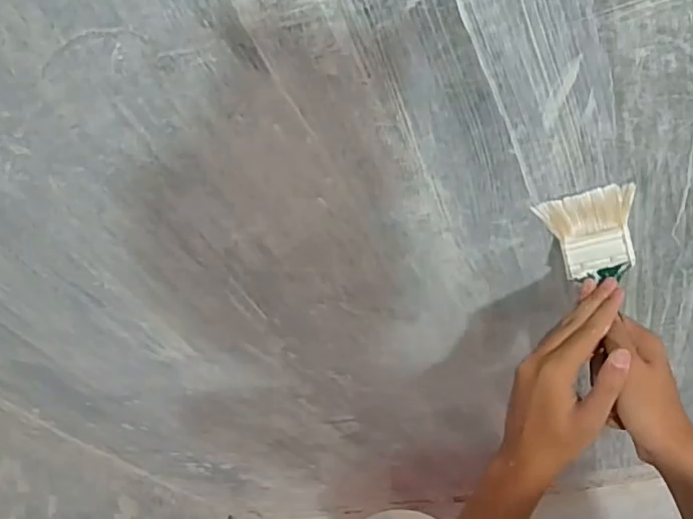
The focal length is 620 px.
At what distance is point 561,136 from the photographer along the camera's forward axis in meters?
0.434

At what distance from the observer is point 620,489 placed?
1.291m

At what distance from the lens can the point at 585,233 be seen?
1.672ft

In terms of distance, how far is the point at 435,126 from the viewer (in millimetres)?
436

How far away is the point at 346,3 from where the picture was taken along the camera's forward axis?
0.356 m

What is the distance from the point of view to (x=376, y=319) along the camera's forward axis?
67.2 cm

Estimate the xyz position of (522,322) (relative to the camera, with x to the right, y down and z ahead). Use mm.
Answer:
(196, 71, 670)

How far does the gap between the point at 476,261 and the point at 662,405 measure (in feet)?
0.737

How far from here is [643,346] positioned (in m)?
0.449

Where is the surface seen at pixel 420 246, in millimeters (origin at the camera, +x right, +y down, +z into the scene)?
(67, -11, 557)

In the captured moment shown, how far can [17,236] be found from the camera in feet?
1.878

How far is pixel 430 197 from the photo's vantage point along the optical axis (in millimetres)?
500

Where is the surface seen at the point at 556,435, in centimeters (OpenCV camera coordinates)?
(16.2, 14.0, 45.2)
